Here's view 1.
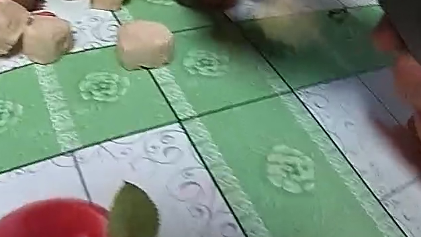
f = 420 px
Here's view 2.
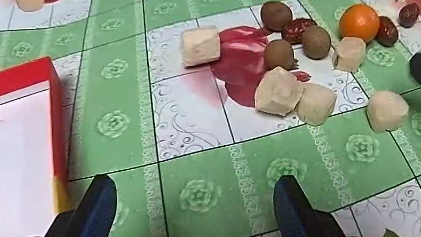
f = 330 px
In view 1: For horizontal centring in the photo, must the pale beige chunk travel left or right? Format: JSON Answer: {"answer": "right"}
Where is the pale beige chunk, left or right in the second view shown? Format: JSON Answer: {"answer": "right"}
